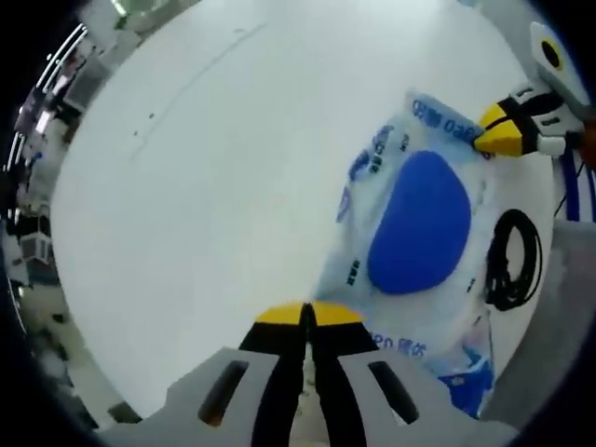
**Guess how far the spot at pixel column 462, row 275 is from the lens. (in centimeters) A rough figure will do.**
11 centimeters from the camera.

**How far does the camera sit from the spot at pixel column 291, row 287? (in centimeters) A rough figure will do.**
Its depth is about 13 centimeters.

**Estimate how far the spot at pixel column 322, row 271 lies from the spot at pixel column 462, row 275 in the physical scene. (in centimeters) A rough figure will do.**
11 centimeters

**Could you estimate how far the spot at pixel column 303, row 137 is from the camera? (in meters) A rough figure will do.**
Approximately 0.15 meters.

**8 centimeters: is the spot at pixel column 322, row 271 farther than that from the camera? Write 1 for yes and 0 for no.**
1

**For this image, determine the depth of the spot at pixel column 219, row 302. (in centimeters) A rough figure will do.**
Around 14 centimeters.

